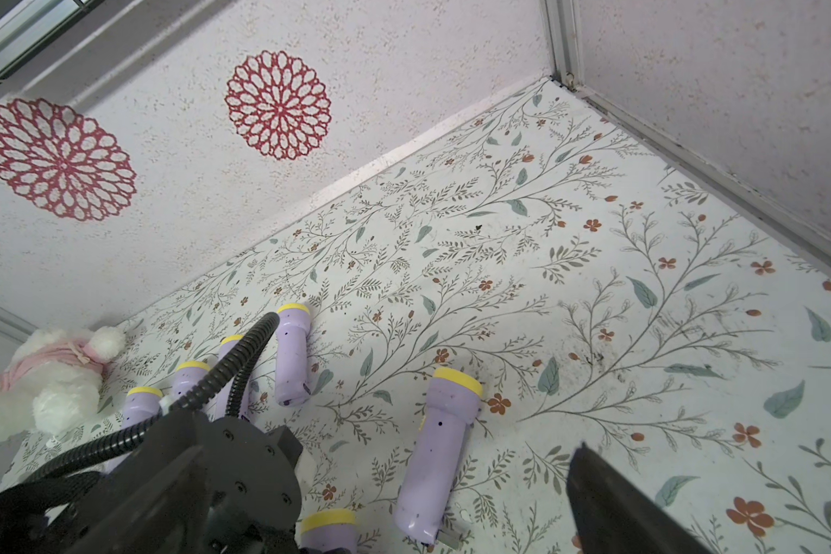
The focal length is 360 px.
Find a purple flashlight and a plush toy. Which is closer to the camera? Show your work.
Purple flashlight: pixel (455, 391), depth ≈ 30.6 cm
Plush toy: pixel (42, 396), depth ≈ 51.3 cm
Compare the depths: 30.6 < 51.3
Closer: purple flashlight
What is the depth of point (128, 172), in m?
0.639
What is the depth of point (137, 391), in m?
0.527
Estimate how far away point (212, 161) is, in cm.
65.5
